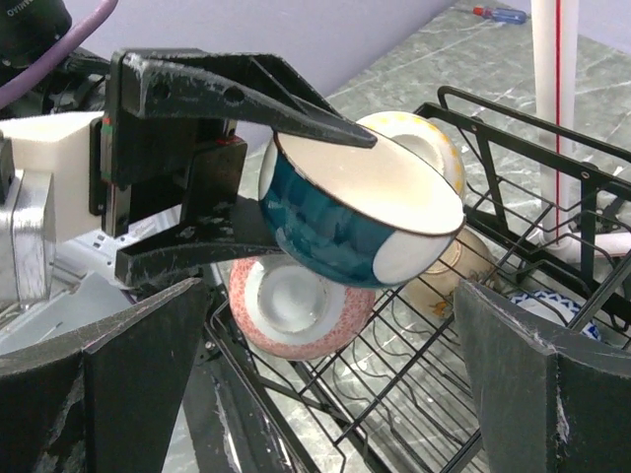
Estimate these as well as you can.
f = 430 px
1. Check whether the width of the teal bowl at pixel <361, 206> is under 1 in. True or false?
False
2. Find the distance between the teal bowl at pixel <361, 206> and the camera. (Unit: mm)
191 mm
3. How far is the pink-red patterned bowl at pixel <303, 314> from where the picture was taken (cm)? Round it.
29 cm
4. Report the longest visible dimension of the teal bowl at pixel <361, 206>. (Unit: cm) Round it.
11 cm
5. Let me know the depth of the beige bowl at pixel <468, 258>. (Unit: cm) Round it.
47 cm
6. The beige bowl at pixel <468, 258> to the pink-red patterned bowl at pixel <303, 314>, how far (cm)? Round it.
25 cm
